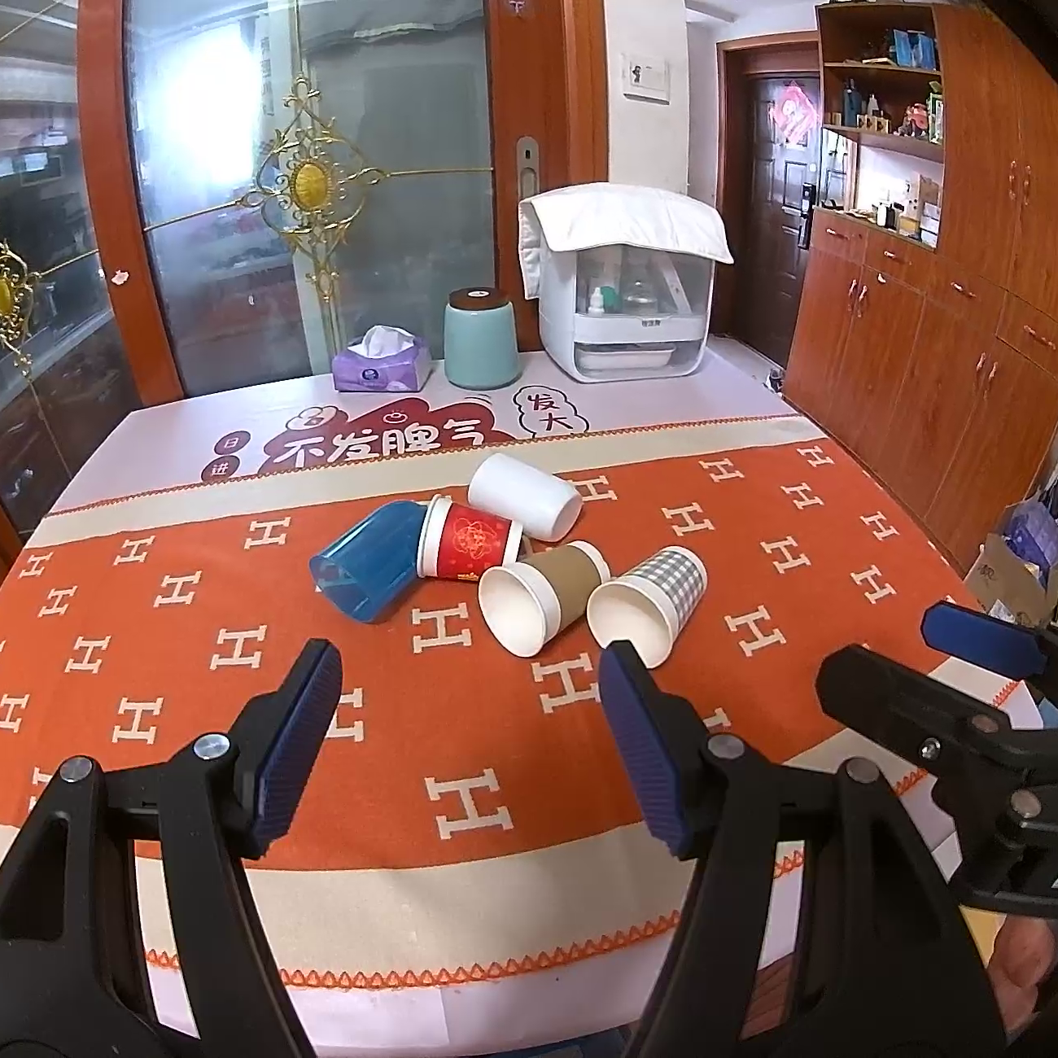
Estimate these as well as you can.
Query: Using a depth slice that isolates whichever of the teal canister and the white cup at (524, 496) is nearer, would the slice contain the white cup at (524, 496)? Return JSON.
Result: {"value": "yes"}
Query: After a horizontal flip (left swapped with right), which half of the image would the part of the orange cloth at (769, 521) be in, right or left? Return JSON.
Result: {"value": "left"}
